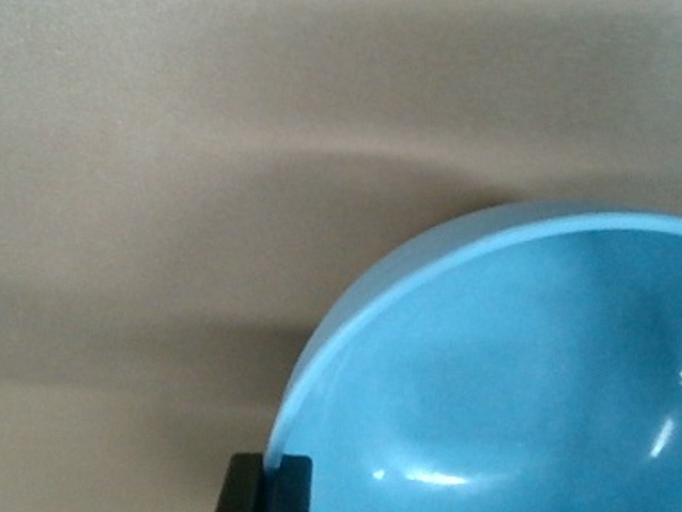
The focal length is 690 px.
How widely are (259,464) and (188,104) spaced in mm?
103

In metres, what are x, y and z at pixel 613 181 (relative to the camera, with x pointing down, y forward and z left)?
(-0.022, 0.207, -0.080)

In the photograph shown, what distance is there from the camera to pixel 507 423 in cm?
20.2

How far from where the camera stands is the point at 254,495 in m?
0.14

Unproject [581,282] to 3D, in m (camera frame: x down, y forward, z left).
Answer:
(0.007, 0.185, -0.063)

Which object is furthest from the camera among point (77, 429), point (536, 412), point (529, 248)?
point (77, 429)

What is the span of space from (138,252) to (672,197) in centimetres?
16.2

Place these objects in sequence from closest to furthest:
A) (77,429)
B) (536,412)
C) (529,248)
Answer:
(529,248), (536,412), (77,429)

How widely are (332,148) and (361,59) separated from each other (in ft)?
0.09

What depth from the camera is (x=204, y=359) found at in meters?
0.23

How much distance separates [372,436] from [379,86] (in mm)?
99

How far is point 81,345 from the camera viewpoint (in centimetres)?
22.2

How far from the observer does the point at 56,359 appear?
0.735 ft

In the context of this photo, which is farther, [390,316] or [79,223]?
[79,223]

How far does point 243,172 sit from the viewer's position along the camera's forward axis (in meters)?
0.20

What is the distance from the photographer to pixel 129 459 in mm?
238

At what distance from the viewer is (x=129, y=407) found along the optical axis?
23.1 centimetres

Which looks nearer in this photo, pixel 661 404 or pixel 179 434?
pixel 661 404

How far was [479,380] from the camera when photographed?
7.78 inches

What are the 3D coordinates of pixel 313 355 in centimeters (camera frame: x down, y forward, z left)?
(2.0, 13.8, 0.6)

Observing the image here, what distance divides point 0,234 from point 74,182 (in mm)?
30

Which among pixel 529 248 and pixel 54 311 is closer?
pixel 529 248
